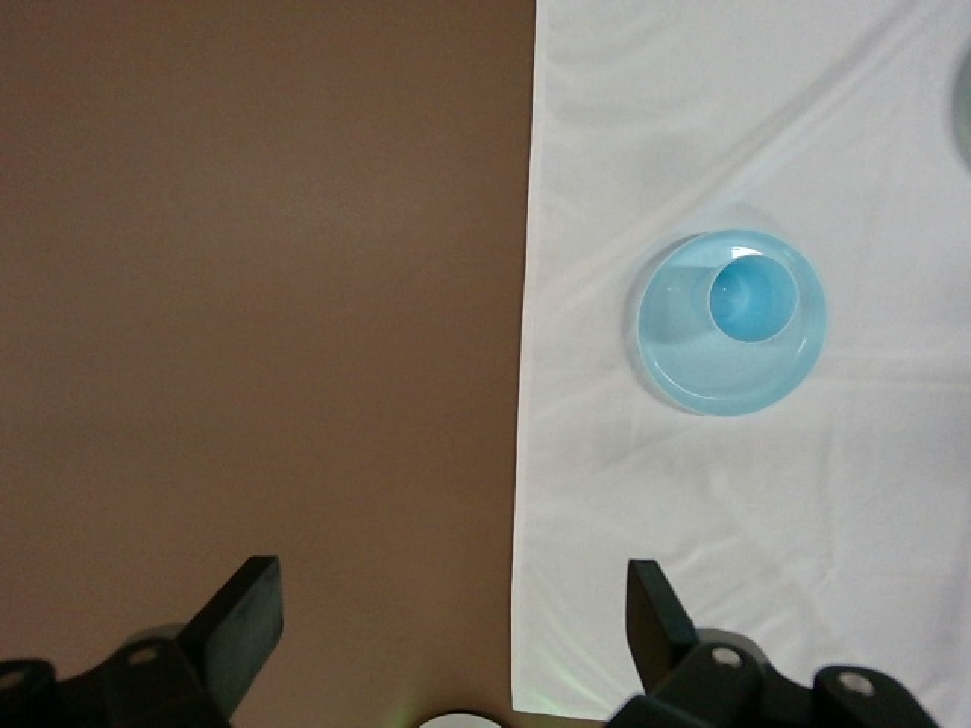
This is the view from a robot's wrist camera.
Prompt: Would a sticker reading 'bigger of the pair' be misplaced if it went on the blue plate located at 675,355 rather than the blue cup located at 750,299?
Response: No

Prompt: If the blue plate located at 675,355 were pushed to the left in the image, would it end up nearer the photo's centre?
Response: Yes

